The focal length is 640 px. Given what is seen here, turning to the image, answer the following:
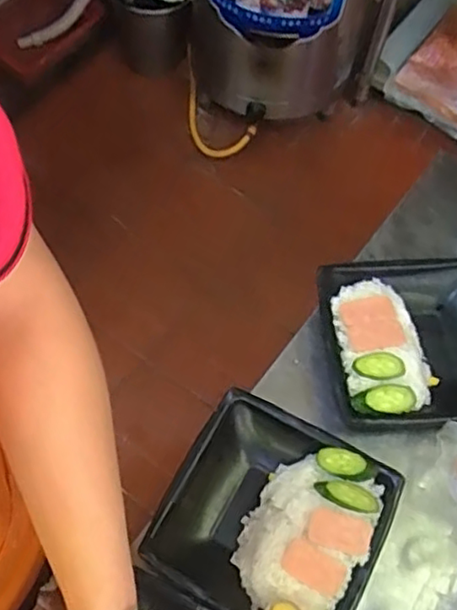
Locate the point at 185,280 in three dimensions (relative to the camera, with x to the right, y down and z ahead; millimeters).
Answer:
(-124, -65, 1792)

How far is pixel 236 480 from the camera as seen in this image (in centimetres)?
68.0

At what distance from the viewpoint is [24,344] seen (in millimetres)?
384

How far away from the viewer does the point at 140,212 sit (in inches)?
76.25

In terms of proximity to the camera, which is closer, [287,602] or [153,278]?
[287,602]

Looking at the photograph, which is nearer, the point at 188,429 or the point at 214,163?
the point at 188,429

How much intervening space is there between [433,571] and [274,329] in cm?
97.6

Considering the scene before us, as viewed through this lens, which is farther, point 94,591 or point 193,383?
point 193,383

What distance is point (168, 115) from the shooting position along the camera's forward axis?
6.397 feet

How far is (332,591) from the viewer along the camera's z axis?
1.977ft

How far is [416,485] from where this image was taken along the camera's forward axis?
0.716 meters

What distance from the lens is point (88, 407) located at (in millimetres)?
402

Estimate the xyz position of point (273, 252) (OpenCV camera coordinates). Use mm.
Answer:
(120, -139, 1781)

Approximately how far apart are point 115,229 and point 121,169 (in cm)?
21.4

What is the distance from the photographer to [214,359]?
1581mm

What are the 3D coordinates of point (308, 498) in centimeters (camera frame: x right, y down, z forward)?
(8.0, 19.6, 63.9)

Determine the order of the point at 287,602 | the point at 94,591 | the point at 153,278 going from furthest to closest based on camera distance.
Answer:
the point at 153,278 > the point at 287,602 > the point at 94,591

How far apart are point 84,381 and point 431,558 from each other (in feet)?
1.512

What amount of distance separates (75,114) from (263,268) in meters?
0.774

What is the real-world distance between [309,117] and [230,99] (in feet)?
0.932

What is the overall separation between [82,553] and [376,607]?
39.8cm

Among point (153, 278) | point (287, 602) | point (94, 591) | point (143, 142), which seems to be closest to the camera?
point (94, 591)

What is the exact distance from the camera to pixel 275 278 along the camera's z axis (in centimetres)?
173.0
